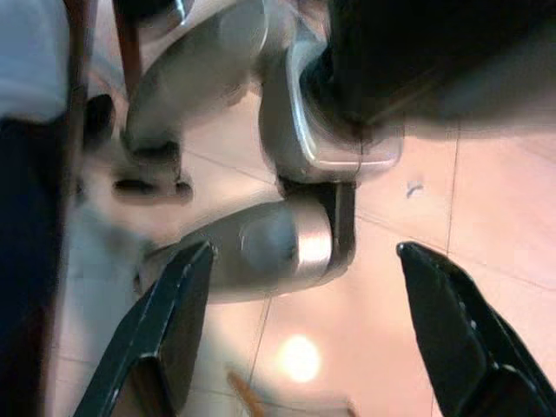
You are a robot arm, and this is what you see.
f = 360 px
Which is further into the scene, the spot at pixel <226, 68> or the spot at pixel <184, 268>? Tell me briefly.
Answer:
Probably the spot at pixel <226, 68>.
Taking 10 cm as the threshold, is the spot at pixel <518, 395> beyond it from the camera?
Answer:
No.
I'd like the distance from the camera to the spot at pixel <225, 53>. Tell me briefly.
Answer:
It's 34.2 cm away.
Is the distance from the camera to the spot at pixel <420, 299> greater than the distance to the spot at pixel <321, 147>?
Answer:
No.
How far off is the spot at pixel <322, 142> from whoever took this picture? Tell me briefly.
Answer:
Close to 24.9 cm.
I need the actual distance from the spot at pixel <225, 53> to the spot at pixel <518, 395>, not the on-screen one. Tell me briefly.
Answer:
34.4 cm or so.
